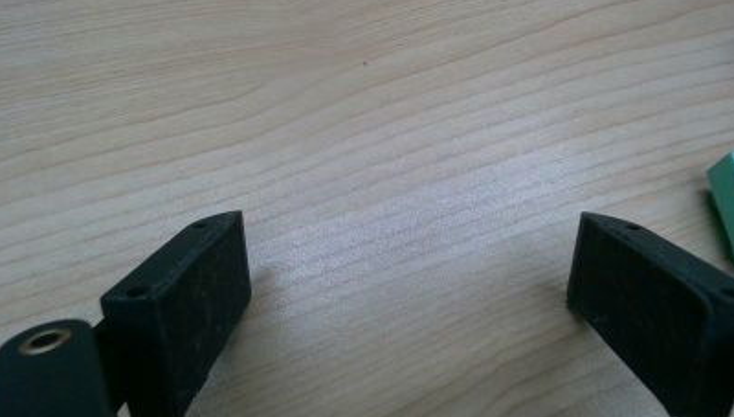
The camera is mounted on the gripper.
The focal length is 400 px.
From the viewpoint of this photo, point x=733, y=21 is 0.151 meters away.
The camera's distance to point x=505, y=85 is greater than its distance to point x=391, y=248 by 0.028 meters.
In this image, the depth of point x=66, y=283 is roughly 0.103 meters.
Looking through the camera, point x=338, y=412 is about 0.088 meters away.
